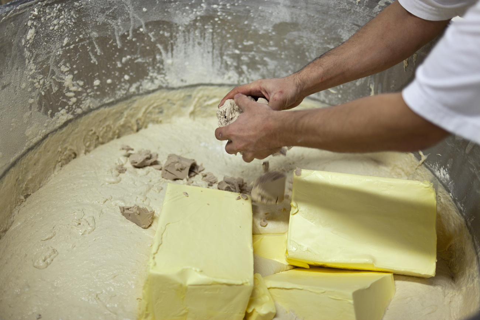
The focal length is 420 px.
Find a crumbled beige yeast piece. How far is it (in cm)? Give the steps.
Position in the image: (180, 168)
Edges: (161, 168), (203, 167)
Apparent span = √((203 - 161)² + (168 - 167)²) = 42 px
Real span ≈ 11.7 cm
Depth = focal length · real span / apparent span = 420 · 11.7 / 42 = 117.0 cm
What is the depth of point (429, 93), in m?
0.65
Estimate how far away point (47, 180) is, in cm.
115.8
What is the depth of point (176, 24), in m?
1.33
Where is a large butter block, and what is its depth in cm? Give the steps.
Position in the image: (362, 223)
Edges: (290, 213), (436, 233)
Apparent span = √((436 - 290)² + (233 - 213)²) = 147 px
Real span ≈ 34.1 cm
Depth = focal length · real span / apparent span = 420 · 34.1 / 147 = 97.4 cm
